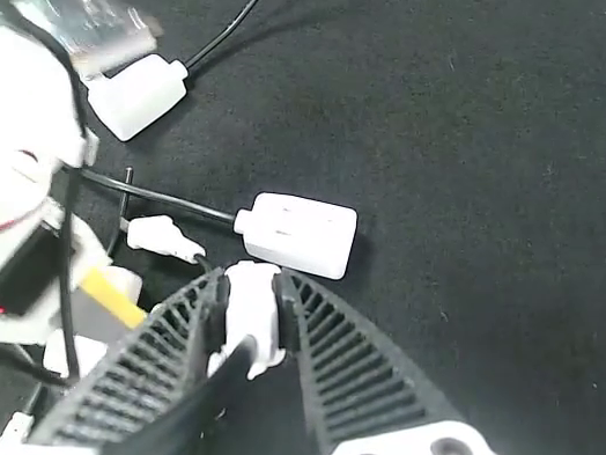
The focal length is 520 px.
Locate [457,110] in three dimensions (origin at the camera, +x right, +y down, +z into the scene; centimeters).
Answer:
(8.1, -6.2, 27.9)

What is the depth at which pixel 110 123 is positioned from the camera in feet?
0.926

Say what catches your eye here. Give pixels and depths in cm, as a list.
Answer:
- flat socket block (298, 232): 23.3 cm
- white adapter (135, 93): 28.1 cm
- corded plug (164, 239): 24.5 cm
- small white plug (250, 320): 12.3 cm

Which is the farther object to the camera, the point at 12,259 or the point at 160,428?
the point at 12,259

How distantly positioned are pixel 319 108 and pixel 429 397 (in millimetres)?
221

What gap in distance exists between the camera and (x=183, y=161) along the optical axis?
11.13 inches

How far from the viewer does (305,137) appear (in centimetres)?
28.2

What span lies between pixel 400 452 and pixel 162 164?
23.4cm

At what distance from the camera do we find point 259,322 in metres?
0.123

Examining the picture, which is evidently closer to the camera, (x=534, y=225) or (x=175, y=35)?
(x=534, y=225)

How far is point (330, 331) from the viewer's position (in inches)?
4.38

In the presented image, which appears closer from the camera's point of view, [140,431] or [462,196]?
[140,431]

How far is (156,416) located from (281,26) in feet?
0.917

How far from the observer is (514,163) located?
262mm

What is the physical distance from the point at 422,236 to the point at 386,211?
21 millimetres

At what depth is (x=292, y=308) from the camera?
0.396 feet

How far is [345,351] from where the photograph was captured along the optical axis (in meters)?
0.103

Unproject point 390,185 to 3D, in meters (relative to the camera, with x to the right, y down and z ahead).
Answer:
(0.044, -0.021, 0.263)
